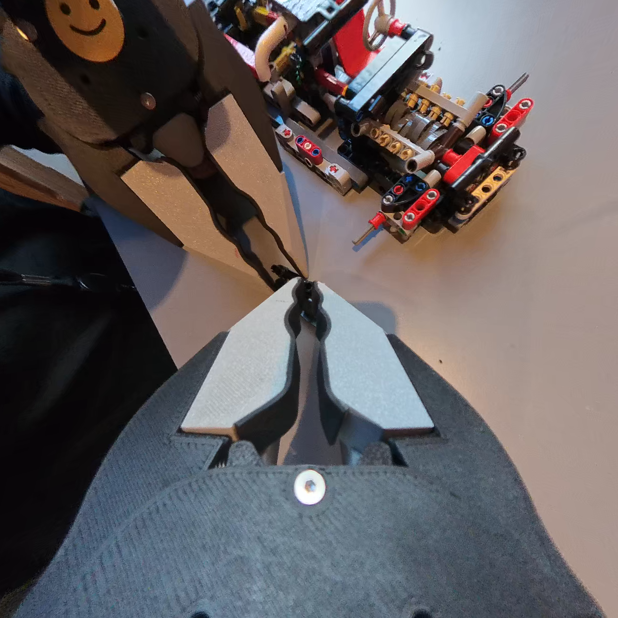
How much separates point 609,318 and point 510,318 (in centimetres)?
4.3

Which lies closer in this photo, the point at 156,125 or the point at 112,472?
the point at 112,472

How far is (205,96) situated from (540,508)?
253 millimetres

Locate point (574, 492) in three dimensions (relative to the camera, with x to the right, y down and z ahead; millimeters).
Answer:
(126, 87, 123)

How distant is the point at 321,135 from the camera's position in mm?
197

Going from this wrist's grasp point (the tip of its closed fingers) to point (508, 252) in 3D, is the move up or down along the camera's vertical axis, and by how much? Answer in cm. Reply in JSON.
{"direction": "up", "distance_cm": 1.9}

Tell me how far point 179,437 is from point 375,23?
214mm

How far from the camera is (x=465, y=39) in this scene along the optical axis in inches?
7.13

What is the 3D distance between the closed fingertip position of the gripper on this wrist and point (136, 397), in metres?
0.241

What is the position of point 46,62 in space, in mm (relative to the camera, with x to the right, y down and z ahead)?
(-103, -97, 102)

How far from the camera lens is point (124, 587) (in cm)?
3.8

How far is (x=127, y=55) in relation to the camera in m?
0.107

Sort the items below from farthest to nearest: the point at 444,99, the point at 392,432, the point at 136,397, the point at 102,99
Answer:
the point at 136,397
the point at 444,99
the point at 102,99
the point at 392,432

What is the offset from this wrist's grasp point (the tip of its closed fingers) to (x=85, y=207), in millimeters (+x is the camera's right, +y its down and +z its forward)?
(-282, -114, 175)

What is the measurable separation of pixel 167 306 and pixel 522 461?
0.800ft

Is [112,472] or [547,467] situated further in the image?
[547,467]

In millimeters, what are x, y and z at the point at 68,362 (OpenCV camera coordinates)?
(-204, 45, 219)

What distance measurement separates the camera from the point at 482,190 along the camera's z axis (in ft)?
0.474

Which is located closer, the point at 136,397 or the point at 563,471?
the point at 563,471

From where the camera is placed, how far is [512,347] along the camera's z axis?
140mm

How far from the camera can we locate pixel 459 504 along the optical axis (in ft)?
0.156

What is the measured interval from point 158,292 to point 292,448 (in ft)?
0.515

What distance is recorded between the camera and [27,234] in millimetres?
223

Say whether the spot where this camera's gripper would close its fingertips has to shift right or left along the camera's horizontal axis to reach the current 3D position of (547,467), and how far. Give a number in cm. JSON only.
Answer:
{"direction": "right", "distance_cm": 11.8}

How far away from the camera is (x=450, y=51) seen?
7.18 inches

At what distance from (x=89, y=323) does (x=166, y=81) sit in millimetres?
220

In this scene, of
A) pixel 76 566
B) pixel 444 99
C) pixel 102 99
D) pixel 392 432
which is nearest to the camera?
pixel 76 566
